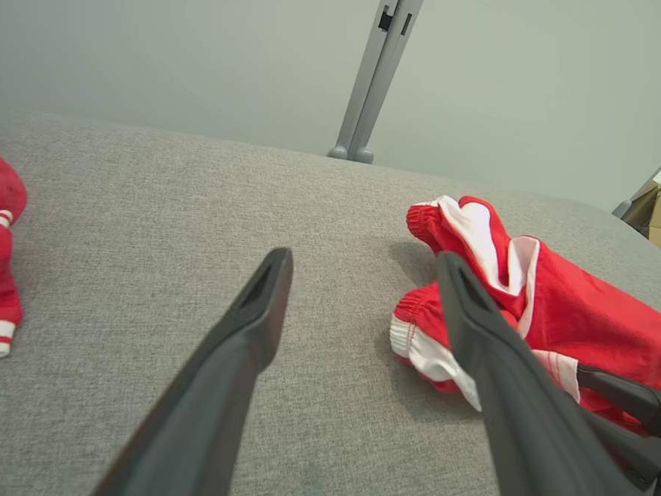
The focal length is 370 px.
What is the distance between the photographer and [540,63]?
0.64 metres

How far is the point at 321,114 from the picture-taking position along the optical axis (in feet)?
2.10

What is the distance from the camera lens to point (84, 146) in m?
0.27

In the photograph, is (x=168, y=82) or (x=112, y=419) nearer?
(x=112, y=419)

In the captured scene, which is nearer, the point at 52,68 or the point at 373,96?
the point at 52,68

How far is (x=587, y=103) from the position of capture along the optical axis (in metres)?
0.72

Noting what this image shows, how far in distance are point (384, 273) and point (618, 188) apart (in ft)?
3.31

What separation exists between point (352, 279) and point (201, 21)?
438 millimetres

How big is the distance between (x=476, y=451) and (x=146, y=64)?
571mm

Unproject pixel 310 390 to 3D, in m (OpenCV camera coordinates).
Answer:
(-0.010, 0.072, 0.183)

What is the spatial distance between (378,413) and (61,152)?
0.27 meters

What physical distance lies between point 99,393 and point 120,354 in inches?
0.73

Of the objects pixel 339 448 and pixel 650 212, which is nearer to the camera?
pixel 339 448

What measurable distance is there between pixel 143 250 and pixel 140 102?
16.11 inches

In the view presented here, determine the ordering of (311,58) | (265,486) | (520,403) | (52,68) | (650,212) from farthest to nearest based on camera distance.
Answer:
(650,212) → (311,58) → (52,68) → (265,486) → (520,403)

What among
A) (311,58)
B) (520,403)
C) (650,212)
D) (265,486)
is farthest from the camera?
(650,212)

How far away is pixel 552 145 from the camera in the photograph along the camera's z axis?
0.78 meters

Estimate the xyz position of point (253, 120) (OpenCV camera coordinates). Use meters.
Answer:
(-0.128, -0.213, 0.613)

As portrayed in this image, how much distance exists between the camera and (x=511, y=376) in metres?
0.07

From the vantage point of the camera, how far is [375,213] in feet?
1.03

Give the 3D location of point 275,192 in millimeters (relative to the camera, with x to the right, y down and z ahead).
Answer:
(-44, -45, 298)

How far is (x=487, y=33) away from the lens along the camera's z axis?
0.59m

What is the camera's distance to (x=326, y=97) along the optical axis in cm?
62.2
